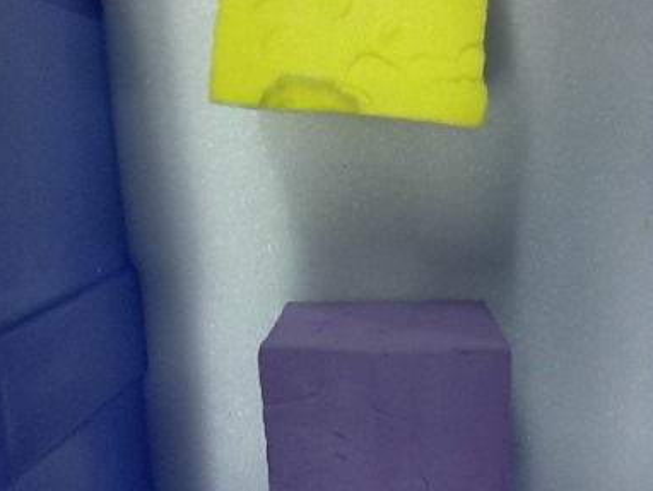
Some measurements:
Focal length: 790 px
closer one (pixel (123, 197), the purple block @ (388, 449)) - The purple block @ (388, 449)
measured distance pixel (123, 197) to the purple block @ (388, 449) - 0.111m
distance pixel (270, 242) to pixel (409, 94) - 0.080m
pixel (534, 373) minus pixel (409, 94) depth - 0.064m
